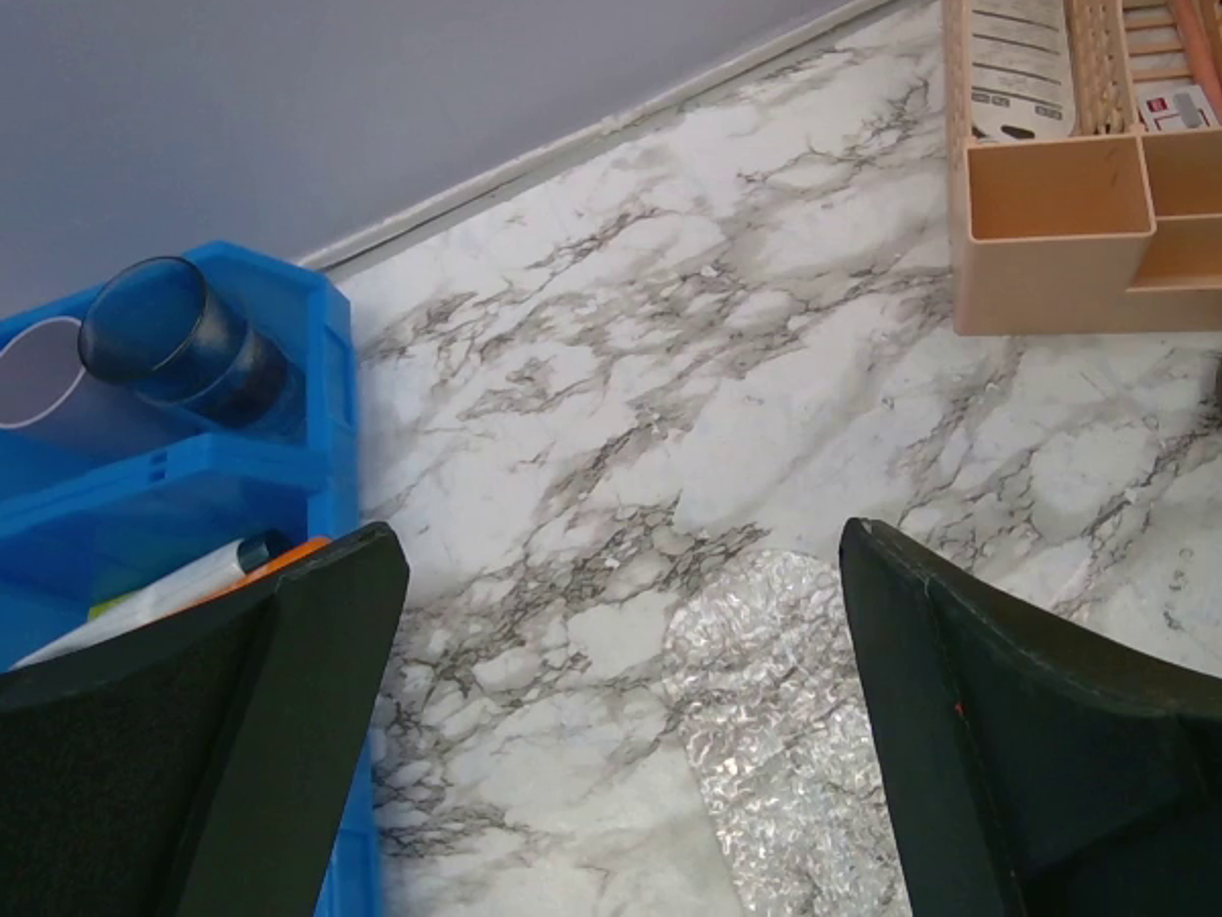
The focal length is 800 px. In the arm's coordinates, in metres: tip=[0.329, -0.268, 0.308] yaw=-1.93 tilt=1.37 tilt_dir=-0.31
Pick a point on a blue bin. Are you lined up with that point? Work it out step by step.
Blue bin: pixel (133, 518)
Spot straight below the gripper: (774, 739)
Gap right in the picture ~ -0.341 m
Gap up in the picture ~ 0.118 m
Picture right, in the arm's axes = (cos(yaw), sin(yaw)) = (cos(-1.93), sin(-1.93)) = (-0.352, -0.936)
Picture up, in the arm's axes = (-sin(yaw), cos(yaw)) = (0.936, -0.352)
Move = gap right * picture right + gap up * picture up = -0.341 * (-0.352, -0.936) + 0.118 * (0.936, -0.352) = (0.230, 0.278) m
Goal = tip + move = (0.329, -0.268) + (0.230, 0.278) = (0.559, 0.010) m
Distance to move = sqrt(0.230**2 + 0.278**2) = 0.361 m
Lined up (within 0.02 m)? 0.361 >= 0.02, so no
